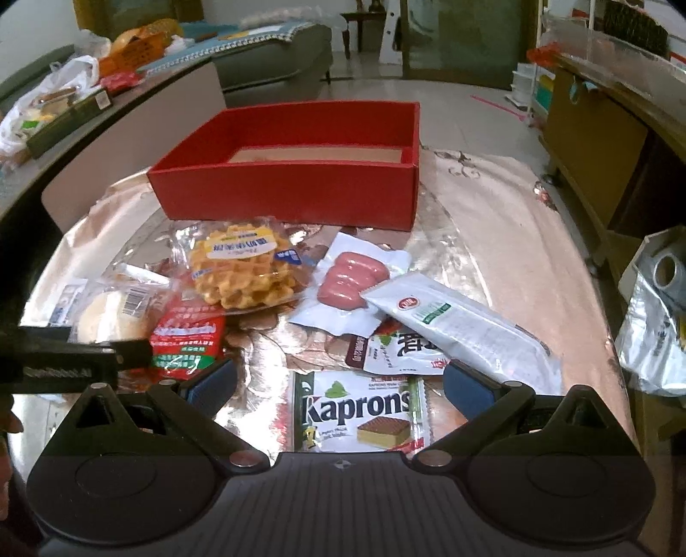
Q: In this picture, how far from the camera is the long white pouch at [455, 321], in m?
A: 0.18 metres
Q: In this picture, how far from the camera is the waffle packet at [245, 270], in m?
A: 0.21 metres
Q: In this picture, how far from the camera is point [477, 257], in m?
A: 0.26 metres
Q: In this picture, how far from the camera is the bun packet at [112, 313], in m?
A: 0.18 metres
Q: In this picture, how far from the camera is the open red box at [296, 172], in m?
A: 0.26 metres
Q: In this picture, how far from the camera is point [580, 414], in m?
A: 0.07 metres
